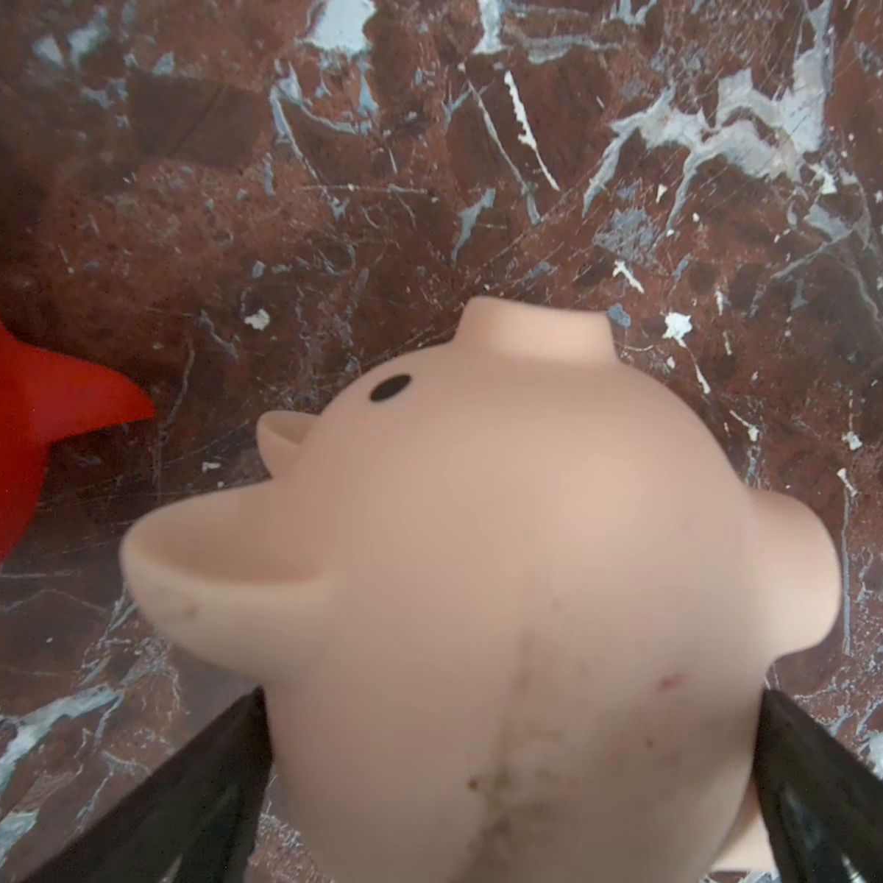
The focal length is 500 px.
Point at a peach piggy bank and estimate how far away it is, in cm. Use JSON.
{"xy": [508, 593], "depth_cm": 6.4}
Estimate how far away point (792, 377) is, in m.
0.173
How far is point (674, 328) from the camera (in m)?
0.162
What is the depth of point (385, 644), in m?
0.065
